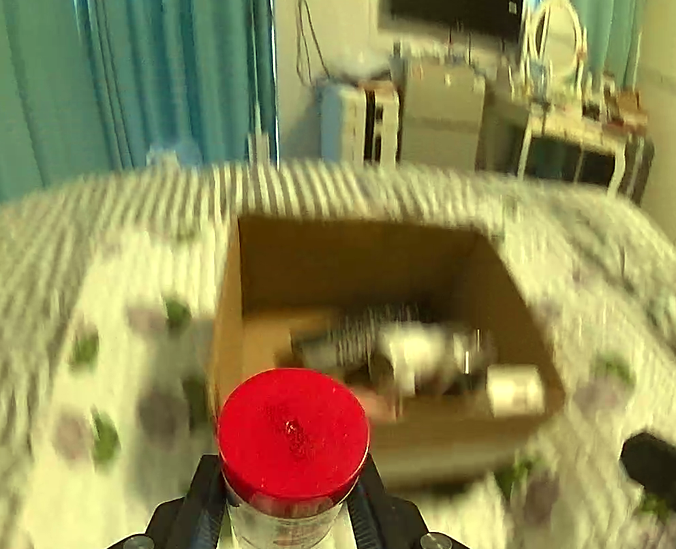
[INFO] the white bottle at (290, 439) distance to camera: 8.9 cm.
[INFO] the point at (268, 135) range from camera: 214.6 cm.
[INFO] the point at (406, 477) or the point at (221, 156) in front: The point at (406, 477).
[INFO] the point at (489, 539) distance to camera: 23.6 cm.
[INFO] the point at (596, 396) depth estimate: 27.4 cm.
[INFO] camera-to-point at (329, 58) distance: 192.8 cm.
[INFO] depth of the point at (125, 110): 188.8 cm.
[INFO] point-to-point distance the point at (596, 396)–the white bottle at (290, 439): 28.8 cm.
